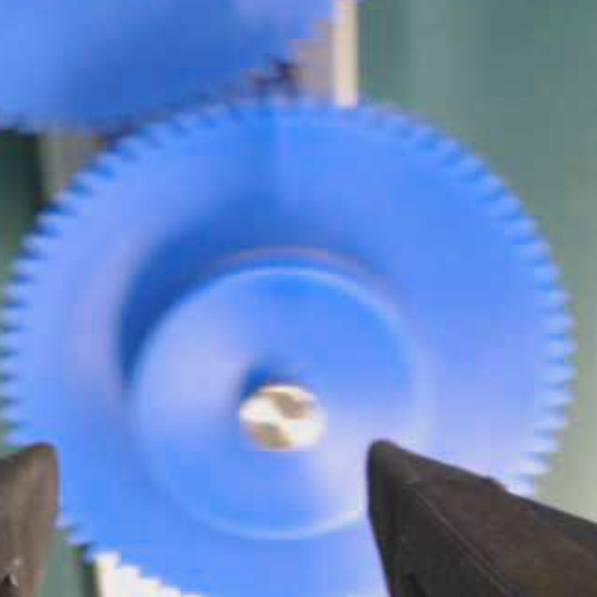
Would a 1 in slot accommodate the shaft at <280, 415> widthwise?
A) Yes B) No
A
